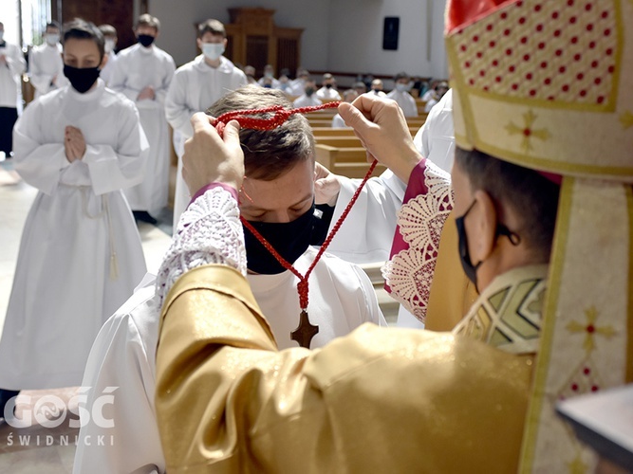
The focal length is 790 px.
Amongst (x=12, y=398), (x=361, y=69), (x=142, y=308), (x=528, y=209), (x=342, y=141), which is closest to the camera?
(x=528, y=209)

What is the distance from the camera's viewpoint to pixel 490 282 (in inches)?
42.0

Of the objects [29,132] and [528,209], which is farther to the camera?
[29,132]

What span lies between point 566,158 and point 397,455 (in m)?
0.43

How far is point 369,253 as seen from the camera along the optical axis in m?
2.74

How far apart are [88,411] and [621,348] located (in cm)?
126

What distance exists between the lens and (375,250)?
273 centimetres

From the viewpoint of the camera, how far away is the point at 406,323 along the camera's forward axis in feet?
11.3

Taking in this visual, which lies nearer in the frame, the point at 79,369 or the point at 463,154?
the point at 463,154

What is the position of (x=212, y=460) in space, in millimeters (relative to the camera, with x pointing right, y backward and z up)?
(-146, -1105, -313)

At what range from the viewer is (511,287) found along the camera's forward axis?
1.02 metres

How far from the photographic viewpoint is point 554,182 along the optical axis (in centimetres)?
100

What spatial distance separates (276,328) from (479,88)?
1.13m

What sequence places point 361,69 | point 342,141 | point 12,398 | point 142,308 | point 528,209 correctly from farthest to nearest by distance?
point 361,69 → point 342,141 → point 12,398 → point 142,308 → point 528,209

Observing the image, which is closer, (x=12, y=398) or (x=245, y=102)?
(x=245, y=102)

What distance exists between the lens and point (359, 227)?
8.78ft

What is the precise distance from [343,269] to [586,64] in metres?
1.31

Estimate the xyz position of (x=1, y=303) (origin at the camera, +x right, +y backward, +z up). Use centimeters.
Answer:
(-217, -548, -46)

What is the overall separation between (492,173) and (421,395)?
0.31 metres

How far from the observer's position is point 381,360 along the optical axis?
1.03 m

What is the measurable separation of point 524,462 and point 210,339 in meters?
0.47

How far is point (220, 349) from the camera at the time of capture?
1179 millimetres

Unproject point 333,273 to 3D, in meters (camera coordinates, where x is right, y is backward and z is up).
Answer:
(0.05, -2.17, -0.10)
